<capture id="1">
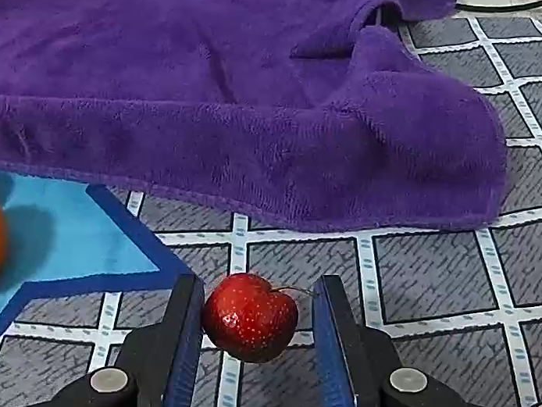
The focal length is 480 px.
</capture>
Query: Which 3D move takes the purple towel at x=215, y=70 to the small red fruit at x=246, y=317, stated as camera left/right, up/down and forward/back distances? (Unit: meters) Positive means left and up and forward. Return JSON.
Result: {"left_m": -0.018, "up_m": -0.081, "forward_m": -0.122}
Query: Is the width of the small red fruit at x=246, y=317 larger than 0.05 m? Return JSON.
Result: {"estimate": false}
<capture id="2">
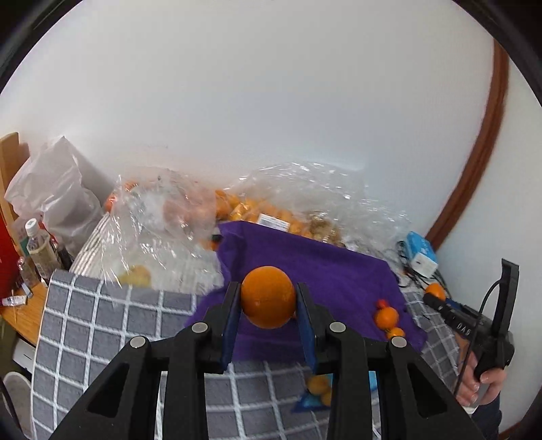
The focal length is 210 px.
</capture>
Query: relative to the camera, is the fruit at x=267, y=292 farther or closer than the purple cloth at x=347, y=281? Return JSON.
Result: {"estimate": "closer"}
